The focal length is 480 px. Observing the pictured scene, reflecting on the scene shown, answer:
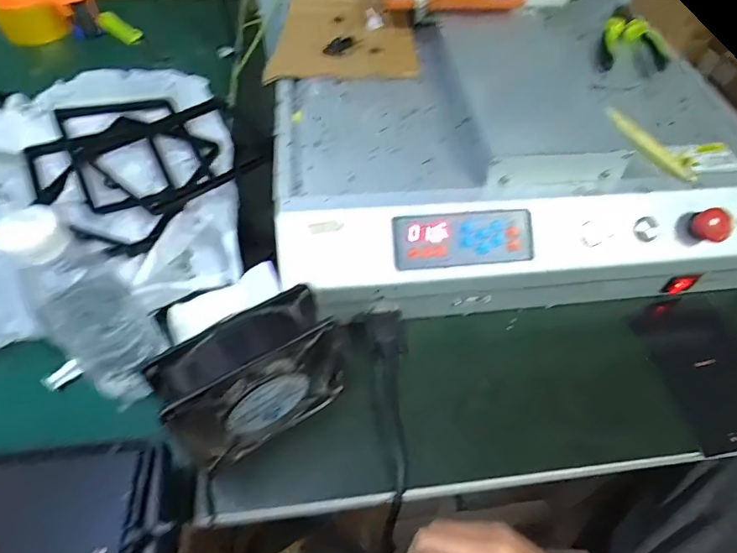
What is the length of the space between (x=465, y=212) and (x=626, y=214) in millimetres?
135

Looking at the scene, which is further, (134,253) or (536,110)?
(536,110)

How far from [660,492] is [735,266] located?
0.25 metres

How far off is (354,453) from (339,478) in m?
0.02

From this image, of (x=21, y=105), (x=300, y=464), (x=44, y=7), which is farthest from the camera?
(x=44, y=7)

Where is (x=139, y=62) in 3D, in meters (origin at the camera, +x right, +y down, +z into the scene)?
(-0.347, -0.326, 0.751)

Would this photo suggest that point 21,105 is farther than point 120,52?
No

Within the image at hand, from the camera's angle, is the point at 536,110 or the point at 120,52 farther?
the point at 120,52

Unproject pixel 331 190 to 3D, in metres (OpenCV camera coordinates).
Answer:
(-0.029, -0.069, 0.387)

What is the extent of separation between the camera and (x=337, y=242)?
0.37 meters

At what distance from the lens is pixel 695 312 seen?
43.9 centimetres

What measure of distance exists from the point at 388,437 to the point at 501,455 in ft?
0.32

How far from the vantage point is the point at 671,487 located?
475 millimetres

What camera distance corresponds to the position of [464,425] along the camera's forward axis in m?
0.41

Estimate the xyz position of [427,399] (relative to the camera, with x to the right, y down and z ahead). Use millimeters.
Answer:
(53, 110, 422)

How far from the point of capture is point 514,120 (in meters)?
0.55

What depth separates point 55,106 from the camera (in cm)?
51.6

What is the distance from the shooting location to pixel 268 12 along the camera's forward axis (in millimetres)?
609

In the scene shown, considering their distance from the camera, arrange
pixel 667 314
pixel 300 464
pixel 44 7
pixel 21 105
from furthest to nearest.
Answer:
pixel 44 7 → pixel 21 105 → pixel 667 314 → pixel 300 464

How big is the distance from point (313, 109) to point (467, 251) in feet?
0.67

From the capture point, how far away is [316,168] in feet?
1.32

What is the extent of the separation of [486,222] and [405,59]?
0.740ft

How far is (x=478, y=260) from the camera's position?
385 millimetres
